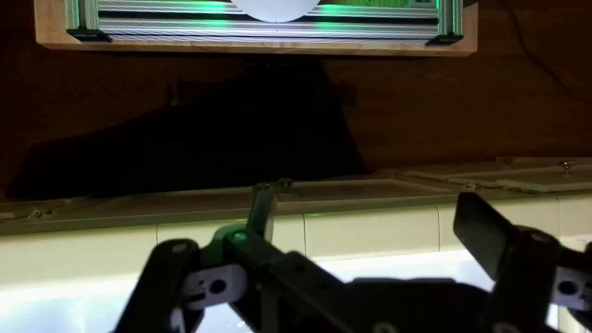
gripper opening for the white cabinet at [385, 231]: 53 mm.
